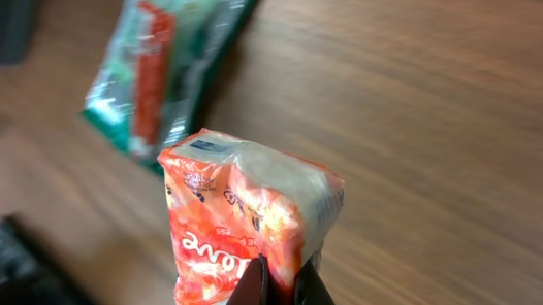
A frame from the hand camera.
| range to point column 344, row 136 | 9.7 inches |
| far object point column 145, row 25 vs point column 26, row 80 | Point column 26, row 80 |
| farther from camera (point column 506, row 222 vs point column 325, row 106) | Point column 325, row 106 |
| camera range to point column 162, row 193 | 13.2 inches |
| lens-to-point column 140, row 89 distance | 11.0 inches |
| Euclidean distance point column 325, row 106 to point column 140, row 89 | 6.0 inches |
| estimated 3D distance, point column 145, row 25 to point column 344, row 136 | 6.6 inches |
